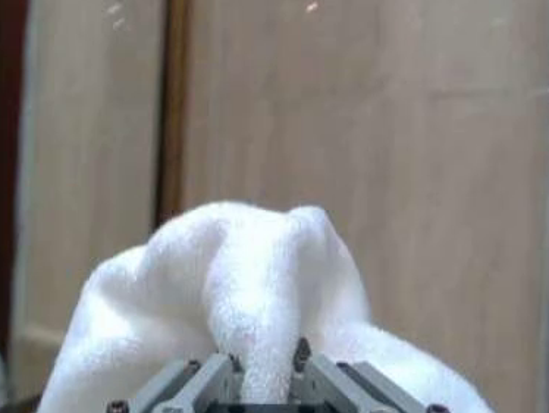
depth of the surface at <16, 27>
I need it in centimeters. Digits only.
76.2

Which has more distance from the camera: the towel @ <247, 319> or the surface at <417, 212>?
surface at <417, 212>

Is the surface at <166, 296> nearer the camera than the surface at <511, 281> is?
yep

Less than 100 cm from the camera: is that where the surface at <542, 187> is?
yep

I need the actual distance from the surface at <542, 187> to the towel @ <247, 319>, not the on-screen one. I need it in centimeters. Digits only.
42.1

The surface at <501, 354> to the surface at <511, 281>, how far in centimeters? Digits only.
5.6

What distance separates the surface at <501, 354> from the camera in centimeters? Digits only.
50.3

